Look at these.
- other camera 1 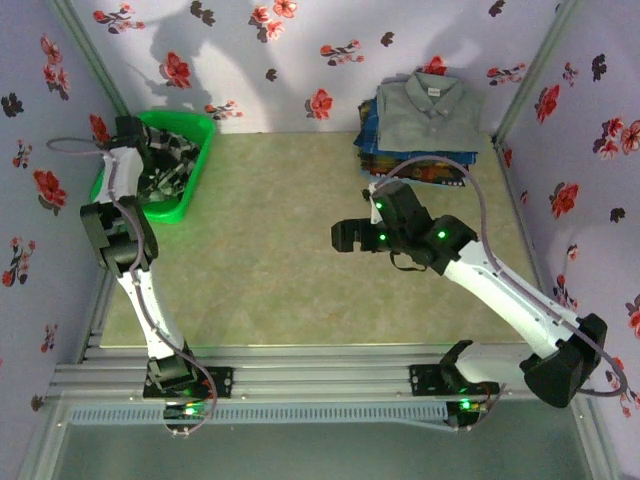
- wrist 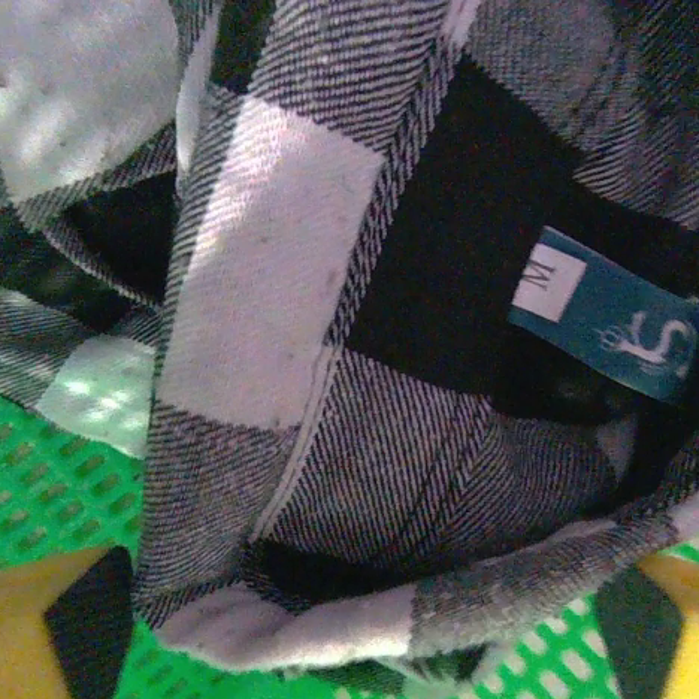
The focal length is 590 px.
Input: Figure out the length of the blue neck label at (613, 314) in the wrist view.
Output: 0.029 meters
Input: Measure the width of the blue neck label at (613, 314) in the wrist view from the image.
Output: 0.015 meters
